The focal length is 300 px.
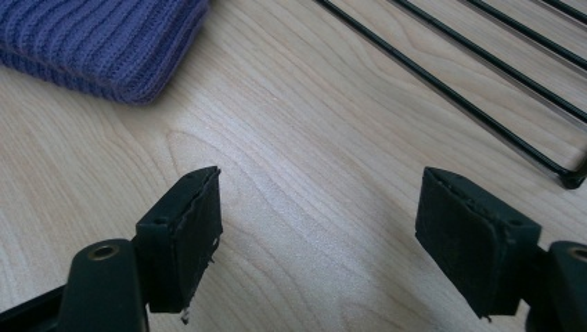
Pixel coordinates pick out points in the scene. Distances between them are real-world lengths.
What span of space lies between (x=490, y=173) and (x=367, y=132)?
53 millimetres

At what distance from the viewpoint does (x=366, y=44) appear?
0.15 m

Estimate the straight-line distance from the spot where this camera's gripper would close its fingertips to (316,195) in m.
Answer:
0.009

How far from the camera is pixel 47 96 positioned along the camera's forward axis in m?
0.14

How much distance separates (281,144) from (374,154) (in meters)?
0.04

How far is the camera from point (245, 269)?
108 mm

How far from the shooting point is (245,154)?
0.13 meters

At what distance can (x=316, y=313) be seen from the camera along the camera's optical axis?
102mm

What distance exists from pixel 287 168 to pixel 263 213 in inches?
0.84

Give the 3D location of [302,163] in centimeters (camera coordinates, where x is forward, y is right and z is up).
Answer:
(12.5, 0.4, 0.1)

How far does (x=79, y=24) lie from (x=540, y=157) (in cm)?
19.8

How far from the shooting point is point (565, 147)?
0.428 feet

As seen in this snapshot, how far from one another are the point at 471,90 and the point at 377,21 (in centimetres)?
6.0

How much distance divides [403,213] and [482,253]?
1.99 inches

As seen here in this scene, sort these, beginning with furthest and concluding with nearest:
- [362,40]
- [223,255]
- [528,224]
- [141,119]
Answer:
[362,40] → [141,119] → [223,255] → [528,224]

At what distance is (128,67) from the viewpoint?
4.51 inches

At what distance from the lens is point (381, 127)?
0.436 feet

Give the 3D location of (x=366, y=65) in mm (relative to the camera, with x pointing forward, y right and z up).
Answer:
(148, 36, 49)

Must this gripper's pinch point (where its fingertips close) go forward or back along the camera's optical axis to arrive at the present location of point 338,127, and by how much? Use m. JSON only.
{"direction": "forward", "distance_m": 0.020}

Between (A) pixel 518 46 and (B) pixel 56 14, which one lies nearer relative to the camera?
(B) pixel 56 14

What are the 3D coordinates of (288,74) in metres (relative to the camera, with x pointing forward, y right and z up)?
(0.145, -0.002, 0.044)

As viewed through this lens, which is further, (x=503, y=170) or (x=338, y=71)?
(x=338, y=71)

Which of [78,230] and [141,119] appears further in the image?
[141,119]

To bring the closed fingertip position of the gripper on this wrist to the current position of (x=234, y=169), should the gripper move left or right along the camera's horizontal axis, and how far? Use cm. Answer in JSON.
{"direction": "left", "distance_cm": 3.3}

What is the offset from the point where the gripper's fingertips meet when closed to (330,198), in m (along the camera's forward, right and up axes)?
(0.007, 0.006, -0.006)

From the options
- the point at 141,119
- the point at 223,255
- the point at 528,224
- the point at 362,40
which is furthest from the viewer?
the point at 362,40

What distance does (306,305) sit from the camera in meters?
0.10
